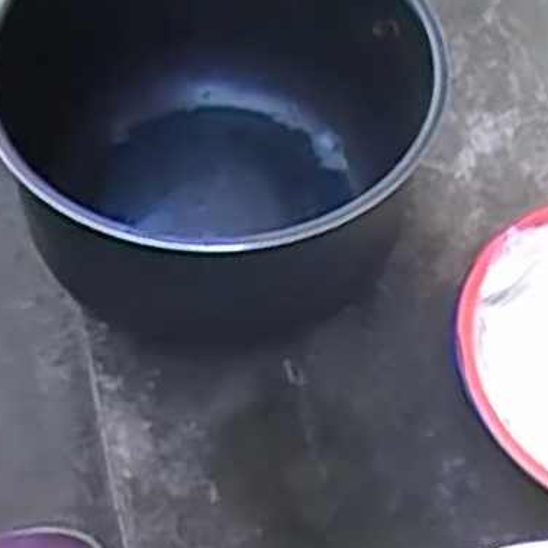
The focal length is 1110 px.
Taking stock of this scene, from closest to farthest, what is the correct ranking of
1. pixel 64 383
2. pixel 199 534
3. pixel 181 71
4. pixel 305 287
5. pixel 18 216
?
pixel 199 534, pixel 305 287, pixel 181 71, pixel 64 383, pixel 18 216

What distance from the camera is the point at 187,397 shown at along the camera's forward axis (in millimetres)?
613

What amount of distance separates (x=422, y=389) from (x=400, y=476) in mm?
50

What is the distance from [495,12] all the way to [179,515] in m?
0.45

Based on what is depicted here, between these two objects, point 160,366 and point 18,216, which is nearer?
point 160,366

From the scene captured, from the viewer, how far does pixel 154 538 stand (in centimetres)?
56.4

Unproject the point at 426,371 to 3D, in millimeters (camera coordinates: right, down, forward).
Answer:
(85, 54, 617)

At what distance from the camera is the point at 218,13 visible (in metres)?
0.68

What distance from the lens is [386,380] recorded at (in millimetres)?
613

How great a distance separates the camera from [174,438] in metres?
0.60

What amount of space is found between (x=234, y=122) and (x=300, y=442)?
23.1cm

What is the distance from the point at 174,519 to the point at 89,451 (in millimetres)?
184

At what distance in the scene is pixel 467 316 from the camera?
590 millimetres

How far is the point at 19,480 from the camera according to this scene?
2.397ft

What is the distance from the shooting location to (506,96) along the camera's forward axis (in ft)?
2.48

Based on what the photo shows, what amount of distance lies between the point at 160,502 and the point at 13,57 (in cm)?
28.8

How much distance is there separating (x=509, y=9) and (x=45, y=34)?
0.35 m

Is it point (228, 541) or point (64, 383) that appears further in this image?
point (64, 383)

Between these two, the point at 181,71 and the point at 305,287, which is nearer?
the point at 305,287

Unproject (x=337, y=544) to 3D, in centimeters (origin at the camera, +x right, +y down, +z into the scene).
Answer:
(3.2, 14.0, 57.4)

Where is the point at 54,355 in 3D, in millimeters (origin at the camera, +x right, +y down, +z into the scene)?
(-158, 59, 791)

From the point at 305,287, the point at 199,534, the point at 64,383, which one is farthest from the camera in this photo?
the point at 64,383

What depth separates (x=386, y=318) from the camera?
0.63 meters
